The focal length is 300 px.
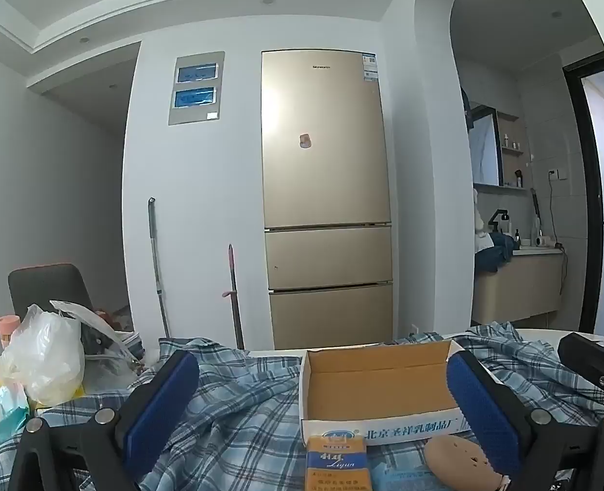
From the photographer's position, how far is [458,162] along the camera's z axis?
4.288ft

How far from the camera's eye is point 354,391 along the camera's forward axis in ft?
1.22

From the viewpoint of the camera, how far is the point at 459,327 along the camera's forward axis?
1356 millimetres

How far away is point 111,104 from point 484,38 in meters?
3.53

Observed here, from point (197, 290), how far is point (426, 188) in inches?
54.73

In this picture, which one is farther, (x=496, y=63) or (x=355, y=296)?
(x=496, y=63)

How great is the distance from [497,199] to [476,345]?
5.888 feet

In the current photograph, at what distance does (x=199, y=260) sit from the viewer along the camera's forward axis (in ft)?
5.48

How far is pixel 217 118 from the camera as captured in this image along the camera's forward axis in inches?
64.42

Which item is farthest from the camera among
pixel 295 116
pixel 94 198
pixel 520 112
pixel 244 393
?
pixel 94 198

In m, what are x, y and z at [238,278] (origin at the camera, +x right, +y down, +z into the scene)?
(-0.368, 0.188, 1.691)

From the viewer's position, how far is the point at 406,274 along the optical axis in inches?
65.41

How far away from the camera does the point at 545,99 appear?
1510mm

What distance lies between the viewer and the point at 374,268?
1.22 metres

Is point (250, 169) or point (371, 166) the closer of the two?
point (371, 166)

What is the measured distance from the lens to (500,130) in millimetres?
1750

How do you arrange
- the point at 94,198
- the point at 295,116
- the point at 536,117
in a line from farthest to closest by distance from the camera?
1. the point at 94,198
2. the point at 536,117
3. the point at 295,116

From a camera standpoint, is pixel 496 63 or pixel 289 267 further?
pixel 496 63

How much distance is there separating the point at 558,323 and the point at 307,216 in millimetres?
1991

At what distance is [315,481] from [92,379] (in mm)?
322

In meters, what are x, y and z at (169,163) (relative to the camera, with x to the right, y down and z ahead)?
(-0.801, -0.499, 1.630)

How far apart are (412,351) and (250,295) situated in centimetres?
136.7

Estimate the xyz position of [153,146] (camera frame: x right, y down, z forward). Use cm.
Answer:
(-92.6, -61.9, 161.5)
